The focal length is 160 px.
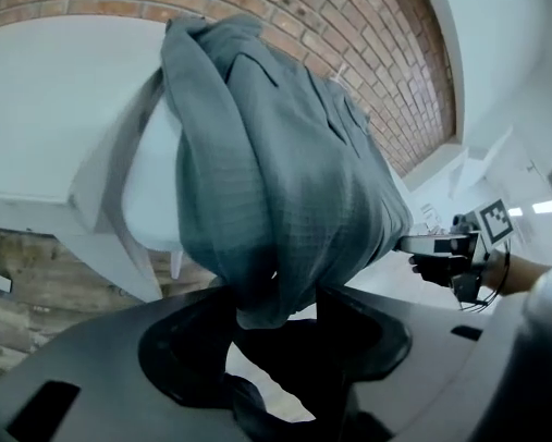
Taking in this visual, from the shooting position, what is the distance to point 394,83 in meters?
0.542

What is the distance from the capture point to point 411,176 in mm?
1477

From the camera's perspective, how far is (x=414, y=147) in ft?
3.538

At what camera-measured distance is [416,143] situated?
3.374 ft

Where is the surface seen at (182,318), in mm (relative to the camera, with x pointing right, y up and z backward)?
(-32, -34, -48)

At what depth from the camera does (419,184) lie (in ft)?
4.632

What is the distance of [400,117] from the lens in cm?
75.2

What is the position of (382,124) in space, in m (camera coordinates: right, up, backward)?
(0.648, 0.570, -0.788)

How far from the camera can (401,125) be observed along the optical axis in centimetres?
81.9

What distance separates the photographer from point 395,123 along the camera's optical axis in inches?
31.27

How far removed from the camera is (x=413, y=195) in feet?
5.056

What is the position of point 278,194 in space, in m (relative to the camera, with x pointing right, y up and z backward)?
(0.001, 0.011, -0.066)
